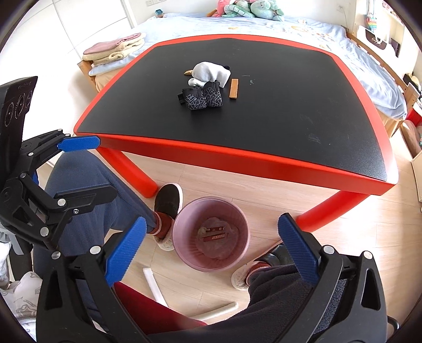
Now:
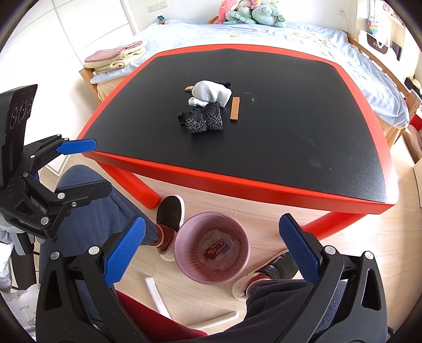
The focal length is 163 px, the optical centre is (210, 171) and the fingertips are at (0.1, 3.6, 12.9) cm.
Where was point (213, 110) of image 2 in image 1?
[213, 88]
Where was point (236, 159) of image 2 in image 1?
[236, 133]
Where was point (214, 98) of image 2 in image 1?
[213, 78]
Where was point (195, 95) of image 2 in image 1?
[194, 76]
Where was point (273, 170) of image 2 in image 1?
[273, 143]
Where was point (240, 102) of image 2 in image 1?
[238, 83]
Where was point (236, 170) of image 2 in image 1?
[236, 143]
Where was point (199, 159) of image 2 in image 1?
[199, 133]
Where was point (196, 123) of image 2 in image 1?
[196, 99]
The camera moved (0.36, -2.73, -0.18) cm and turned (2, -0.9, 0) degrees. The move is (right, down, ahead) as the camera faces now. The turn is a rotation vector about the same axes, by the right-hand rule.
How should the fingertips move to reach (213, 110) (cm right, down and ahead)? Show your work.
Same point in image 1: (213, 88)
Lens distortion: too large to triangulate
Estimated depth: about 22.1 cm
Right of the camera: about 0.5 cm
Down from the camera: about -8.6 cm
From the fingertips = (right, down, depth) - fingertips = (0.5, -8.6, 22.1) - (0.1, 3.6, 12.9) = (0.4, -12.2, 9.2) cm
Would closing now pinch that exact spot? no
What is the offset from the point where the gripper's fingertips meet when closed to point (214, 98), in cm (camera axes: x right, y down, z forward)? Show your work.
Same point in image 1: (213, 78)
Lens distortion: too large to triangulate
Estimated depth: about 24.8 cm
Right of the camera: about 0.6 cm
Down from the camera: about -11.8 cm
From the fingertips = (right, down, depth) - fingertips = (0.6, -11.8, 24.8) - (0.1, 3.6, 12.9) = (0.5, -15.4, 11.9) cm
Would closing now pinch that exact spot? no
